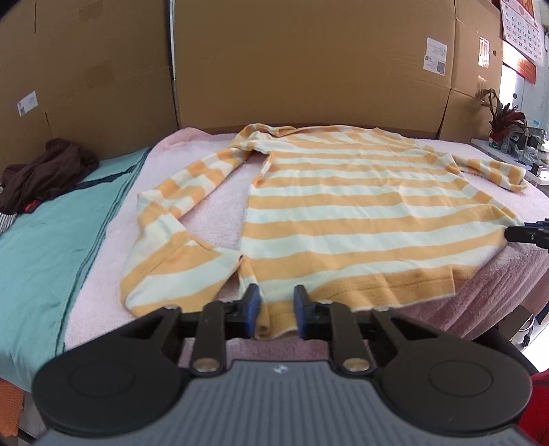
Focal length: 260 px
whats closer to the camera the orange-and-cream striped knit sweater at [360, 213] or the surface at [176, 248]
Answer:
the surface at [176, 248]
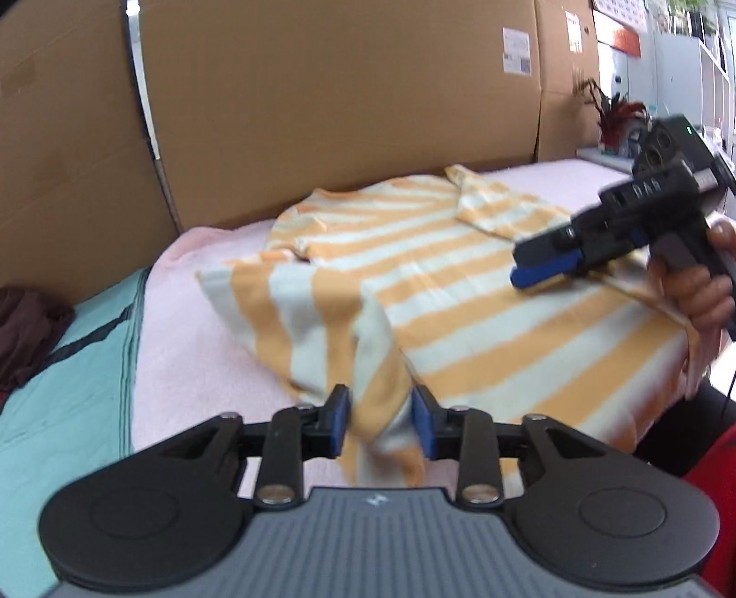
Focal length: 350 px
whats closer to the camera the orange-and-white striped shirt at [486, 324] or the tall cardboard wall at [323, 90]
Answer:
the orange-and-white striped shirt
